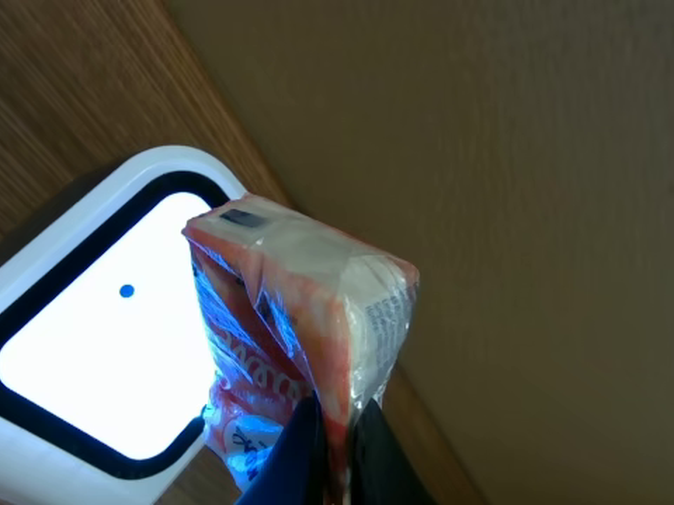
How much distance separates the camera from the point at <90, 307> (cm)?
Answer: 13.0 cm or so.
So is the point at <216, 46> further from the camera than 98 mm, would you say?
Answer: yes
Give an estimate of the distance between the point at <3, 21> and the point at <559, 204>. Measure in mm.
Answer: ~253 mm
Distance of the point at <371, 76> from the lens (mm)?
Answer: Around 217 mm.
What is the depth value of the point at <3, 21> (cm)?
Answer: Maybe 18.0 cm.
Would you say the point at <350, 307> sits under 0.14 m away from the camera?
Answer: yes
